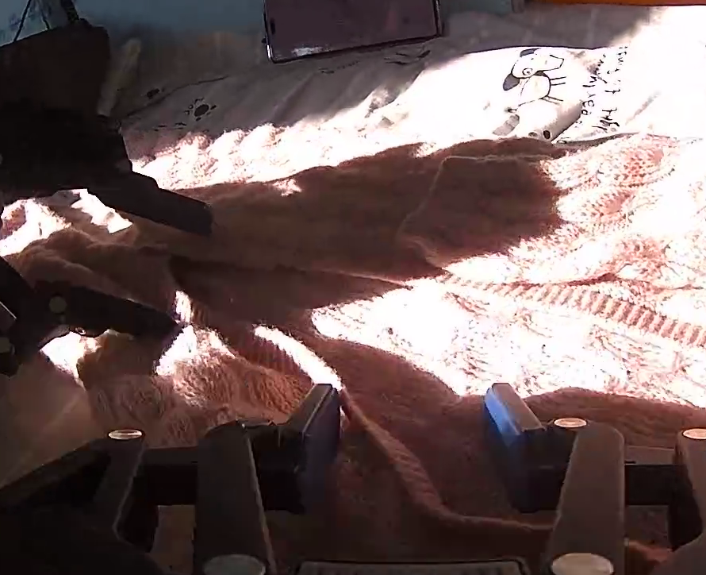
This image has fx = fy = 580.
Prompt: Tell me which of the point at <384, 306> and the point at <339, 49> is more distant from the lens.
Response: the point at <339, 49>

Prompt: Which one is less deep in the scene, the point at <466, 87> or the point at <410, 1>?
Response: the point at <466, 87>

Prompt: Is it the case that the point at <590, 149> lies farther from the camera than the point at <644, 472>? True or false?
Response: true

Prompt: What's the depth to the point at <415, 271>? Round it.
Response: roughly 9 in

